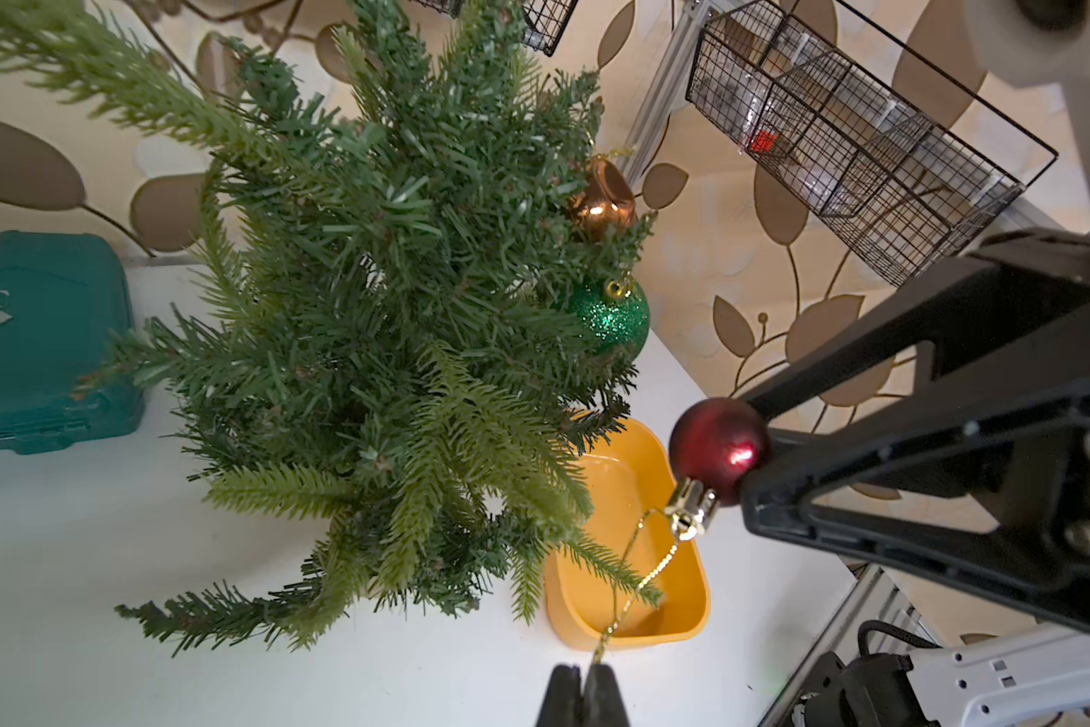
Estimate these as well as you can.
Measure the width of the dark red ornament located at (719, 438) from the image. -> The dark red ornament located at (719, 438): about 23mm.
Which of the green ornament located at (611, 308) or the yellow tray located at (630, 479) is the shorter distance from the camera? -> The green ornament, by the look of it.
How far is the yellow tray located at (630, 479) located from the green ornament located at (611, 308)? -> 382mm or so.
Compare the depth of the gold bauble located at (606, 205) and the dark red ornament located at (719, 438). Which is farther? -> Looks like the gold bauble.
